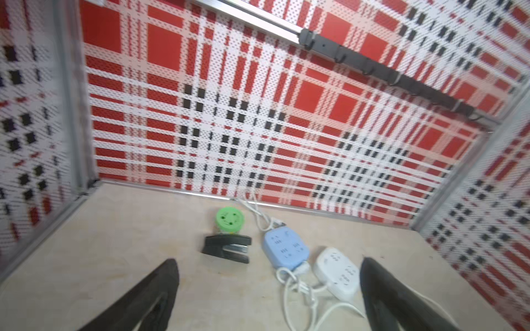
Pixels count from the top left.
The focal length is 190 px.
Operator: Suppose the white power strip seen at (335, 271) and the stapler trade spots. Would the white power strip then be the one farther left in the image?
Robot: Yes
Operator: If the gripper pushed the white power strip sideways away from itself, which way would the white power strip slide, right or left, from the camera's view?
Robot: Right
